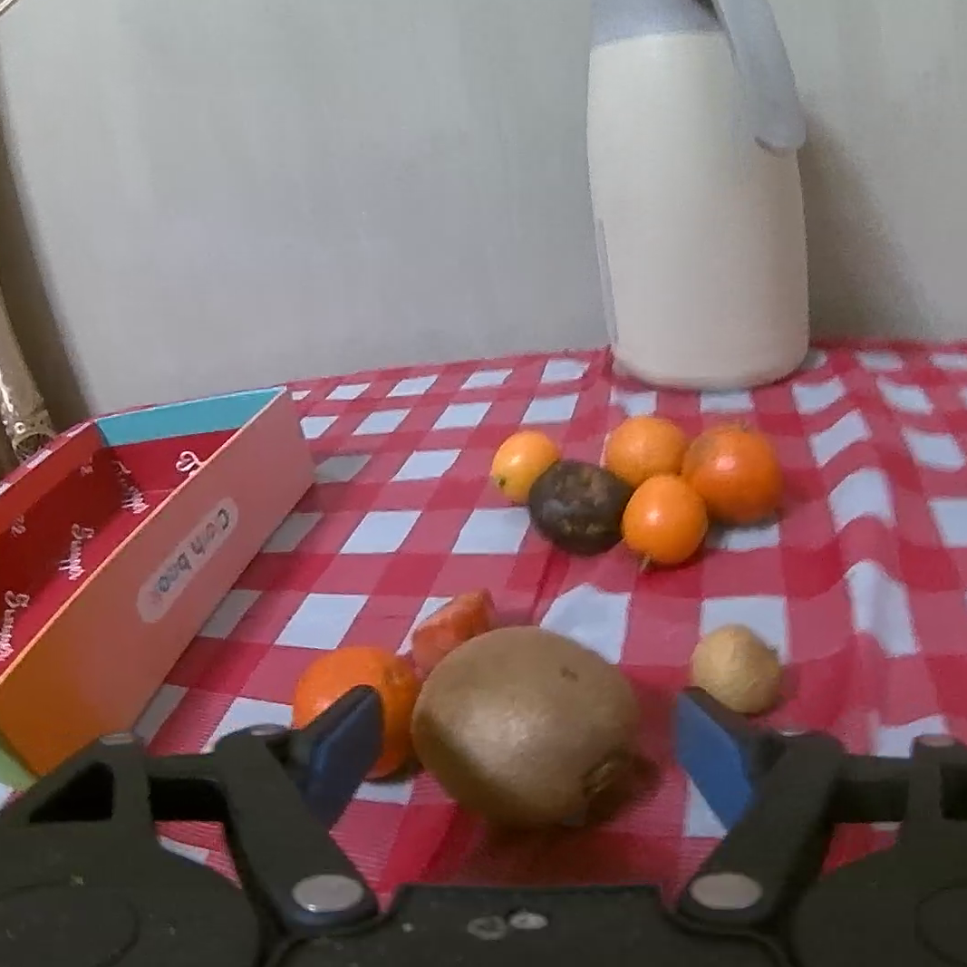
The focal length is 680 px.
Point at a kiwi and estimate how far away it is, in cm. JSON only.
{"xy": [524, 724], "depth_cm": 15.2}
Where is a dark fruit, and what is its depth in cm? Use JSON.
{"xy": [574, 503], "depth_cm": 26.1}
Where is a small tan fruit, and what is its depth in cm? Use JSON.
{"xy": [735, 667], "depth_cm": 17.6}
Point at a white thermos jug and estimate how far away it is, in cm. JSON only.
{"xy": [694, 119], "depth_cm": 29.0}
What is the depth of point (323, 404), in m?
0.474
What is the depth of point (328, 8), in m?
0.396
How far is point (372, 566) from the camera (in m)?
0.286
